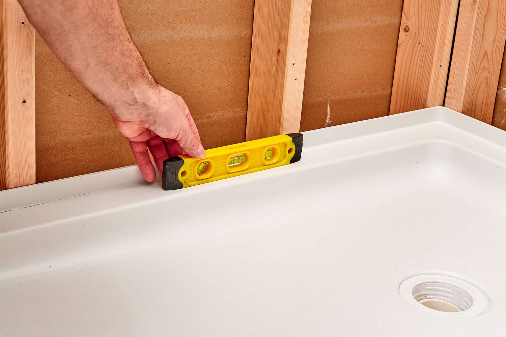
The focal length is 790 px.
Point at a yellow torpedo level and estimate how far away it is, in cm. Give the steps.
Position in the image: (231, 160)
Endpoints: (162, 178), (301, 144)
Size in pixels = √((301 - 162)² + (178 - 144)²) = 143 px
Physical size ≈ 21.1 cm
Distance = focal length · physical size / size in pixels = 790 · 21.1 / 143 = 116.6 cm
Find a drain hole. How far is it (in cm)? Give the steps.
Position in the image: (442, 296)
Endpoints: (412, 291), (473, 302)
Size in pixels = √((473 - 412)² + (302 - 291)²) = 62 px
Physical size ≈ 8.4 cm
Distance = focal length · physical size / size in pixels = 790 · 8.4 / 62 = 107.0 cm
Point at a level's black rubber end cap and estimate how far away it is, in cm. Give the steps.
Position in the image: (171, 174)
Endpoints: (169, 190), (174, 156)
Size in pixels = √((174 - 169)² + (190 - 156)²) = 34 px
Physical size ≈ 4.7 cm
Distance = focal length · physical size / size in pixels = 790 · 4.7 / 34 = 109.2 cm
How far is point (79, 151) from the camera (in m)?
1.13
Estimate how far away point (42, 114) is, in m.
1.08
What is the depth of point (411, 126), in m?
1.39
